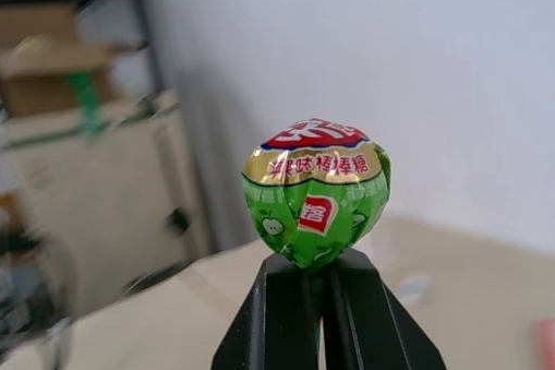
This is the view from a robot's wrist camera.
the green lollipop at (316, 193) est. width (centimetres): 2.7
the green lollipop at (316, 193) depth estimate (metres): 0.073
